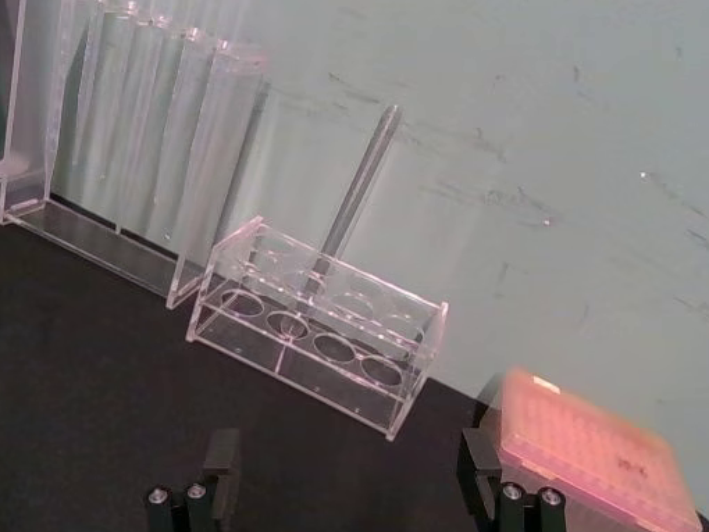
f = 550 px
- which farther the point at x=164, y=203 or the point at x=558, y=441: the point at x=164, y=203
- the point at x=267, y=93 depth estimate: 38.8 centimeters
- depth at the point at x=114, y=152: 43.3 centimeters
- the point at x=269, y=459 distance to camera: 30.5 centimeters
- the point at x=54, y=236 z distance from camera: 39.7 centimeters
